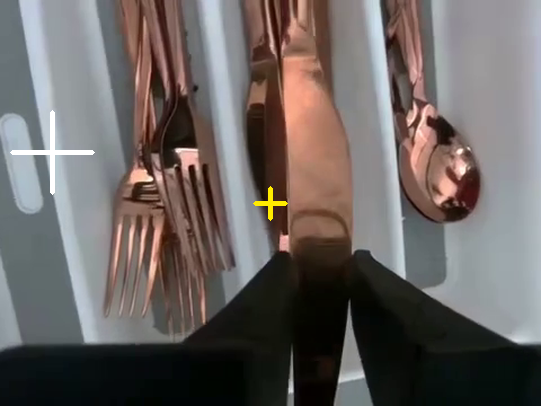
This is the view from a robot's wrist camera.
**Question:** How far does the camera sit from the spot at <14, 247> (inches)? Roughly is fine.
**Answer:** 6 inches.

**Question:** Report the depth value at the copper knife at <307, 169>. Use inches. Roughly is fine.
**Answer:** 4 inches.

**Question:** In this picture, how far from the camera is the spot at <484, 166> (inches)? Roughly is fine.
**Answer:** 6 inches.

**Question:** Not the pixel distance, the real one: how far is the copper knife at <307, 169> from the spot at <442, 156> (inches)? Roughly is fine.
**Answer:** 4 inches.

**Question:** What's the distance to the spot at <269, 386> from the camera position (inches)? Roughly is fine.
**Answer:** 2 inches.

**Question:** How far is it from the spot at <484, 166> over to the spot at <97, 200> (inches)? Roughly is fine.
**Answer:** 7 inches.

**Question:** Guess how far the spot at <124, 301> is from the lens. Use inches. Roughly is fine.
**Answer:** 6 inches.

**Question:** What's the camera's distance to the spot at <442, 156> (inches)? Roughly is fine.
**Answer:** 6 inches.

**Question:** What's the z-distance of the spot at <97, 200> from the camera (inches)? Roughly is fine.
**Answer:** 6 inches.

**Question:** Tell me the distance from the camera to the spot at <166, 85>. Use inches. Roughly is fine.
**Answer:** 6 inches.

